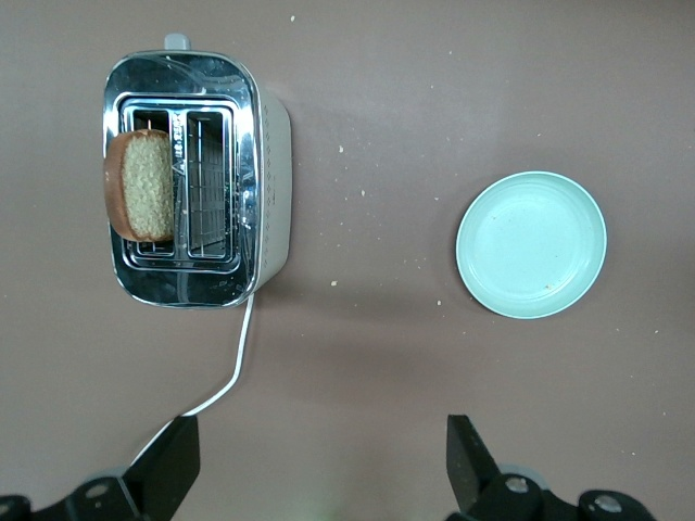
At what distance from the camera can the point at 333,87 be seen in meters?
0.552

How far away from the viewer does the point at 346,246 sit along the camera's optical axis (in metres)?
0.588

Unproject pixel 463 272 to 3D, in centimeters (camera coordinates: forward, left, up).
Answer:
(56.8, -15.1, -1.1)

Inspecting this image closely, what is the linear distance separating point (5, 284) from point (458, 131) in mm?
689

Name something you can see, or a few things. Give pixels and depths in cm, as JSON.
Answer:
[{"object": "toaster", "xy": [273, 163], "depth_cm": 45.0}, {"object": "mint-green plate", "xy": [531, 244], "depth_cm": 57.1}]

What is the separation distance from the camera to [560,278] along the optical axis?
1.889 feet

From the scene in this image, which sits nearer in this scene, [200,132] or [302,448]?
[200,132]

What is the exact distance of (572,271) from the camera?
57.3cm

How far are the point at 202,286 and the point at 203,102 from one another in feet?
0.571

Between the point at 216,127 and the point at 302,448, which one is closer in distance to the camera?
the point at 216,127

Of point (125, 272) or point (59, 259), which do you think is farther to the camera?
point (59, 259)

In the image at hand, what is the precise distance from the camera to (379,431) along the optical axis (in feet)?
2.084

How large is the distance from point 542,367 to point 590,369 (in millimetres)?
69

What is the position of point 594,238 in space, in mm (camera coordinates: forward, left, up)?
(557, -325, 36)

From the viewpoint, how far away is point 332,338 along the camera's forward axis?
2.008 feet

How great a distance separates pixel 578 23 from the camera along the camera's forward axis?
0.527 m

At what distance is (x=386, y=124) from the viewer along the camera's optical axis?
557 mm

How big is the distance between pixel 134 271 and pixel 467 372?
458 millimetres
